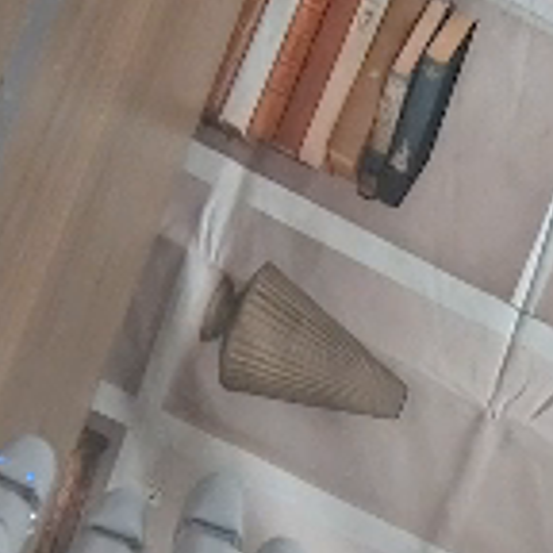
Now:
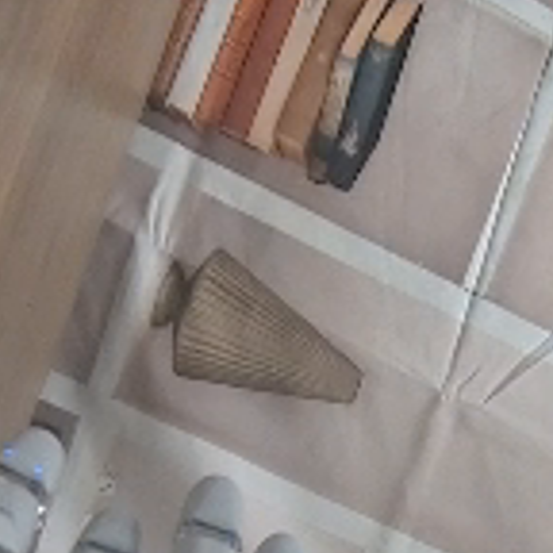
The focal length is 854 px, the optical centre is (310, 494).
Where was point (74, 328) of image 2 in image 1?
[125, 340]
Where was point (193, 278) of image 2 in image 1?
[243, 292]
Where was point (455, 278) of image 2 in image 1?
[503, 296]
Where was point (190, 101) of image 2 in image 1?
[243, 117]
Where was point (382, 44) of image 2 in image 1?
[435, 60]
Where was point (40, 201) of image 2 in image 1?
[97, 220]
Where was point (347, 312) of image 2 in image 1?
[394, 328]
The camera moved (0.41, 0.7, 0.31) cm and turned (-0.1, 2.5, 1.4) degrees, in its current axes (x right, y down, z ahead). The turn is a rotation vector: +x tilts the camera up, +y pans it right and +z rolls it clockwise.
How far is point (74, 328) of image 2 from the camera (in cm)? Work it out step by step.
Same point in image 1: (125, 340)
Lens distortion: small, but non-square pixels can throw off triangulation
Depth by eye ≈ 52.0 cm
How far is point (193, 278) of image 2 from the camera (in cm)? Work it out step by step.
Same point in image 1: (243, 292)
Lens distortion: small, but non-square pixels can throw off triangulation
Depth by eye ≈ 52.8 cm
